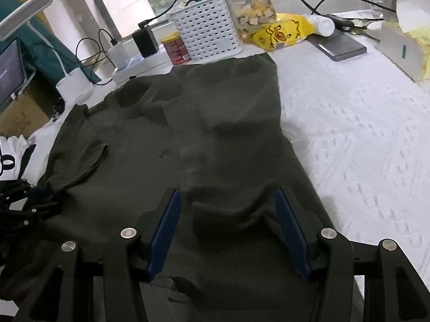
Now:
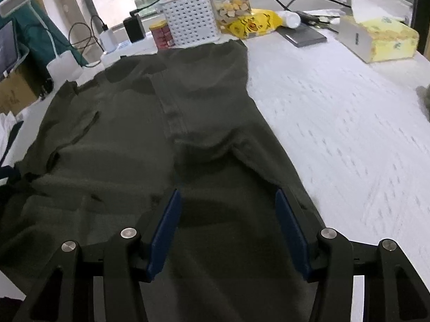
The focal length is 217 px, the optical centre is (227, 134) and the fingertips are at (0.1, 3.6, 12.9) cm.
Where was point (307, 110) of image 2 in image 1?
[355, 154]
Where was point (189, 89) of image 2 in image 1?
[209, 121]
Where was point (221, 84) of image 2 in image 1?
[248, 118]
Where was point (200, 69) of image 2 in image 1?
[222, 95]
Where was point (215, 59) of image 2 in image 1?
[238, 81]
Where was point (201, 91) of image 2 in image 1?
[224, 127]
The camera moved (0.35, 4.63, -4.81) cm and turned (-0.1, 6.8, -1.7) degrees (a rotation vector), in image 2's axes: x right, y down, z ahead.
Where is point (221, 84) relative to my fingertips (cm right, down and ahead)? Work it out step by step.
Match in image 1: (248, 118)
Lens distortion: small
With the camera's turn undone = (248, 118) rotated by (0.1, -6.8, 1.7) degrees = (223, 118)
Disparity in y = 118 - 84 = 34 px
Pixels from centre = 118 - 134 = -16 px
Depth = (focal length × move down - pixels from centre × move ahead) / disparity = (217 × 4.63 - (-16) × (-4.81)) / 34 = (1004.71 - 76.96) / 34 = 927.75 / 34 = 27.3 cm
Right of the camera ≈ -0.8 cm
Down from the camera ≈ -6.5 cm
From the fingertips = (right, down, depth) - fingertips = (-0.8, -6.5, 27.3) - (0.1, 3.6, 12.9) = (-0.9, -10.1, 14.4) cm
Between the fingers? no
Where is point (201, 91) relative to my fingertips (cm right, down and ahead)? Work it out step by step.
Match in image 1: (224, 127)
Lens distortion: small
With the camera's turn undone = (224, 127) rotated by (0.1, -6.8, 1.7) degrees = (198, 126)
Disparity in y = 126 - 91 = 35 px
Pixels from centre = 126 - 134 = -8 px
Depth = (focal length × move down - pixels from centre × move ahead) / disparity = (217 × 4.63 - (-8) × (-4.81)) / 35 = (1004.71 - 38.48) / 35 = 966.23 / 35 = 27.6 cm
Right of the camera ≈ -3.4 cm
Down from the camera ≈ -5.6 cm
From the fingertips = (right, down, depth) - fingertips = (-3.4, -5.6, 27.6) - (0.1, 3.6, 12.9) = (-3.5, -9.2, 14.7) cm
Between the fingers? no
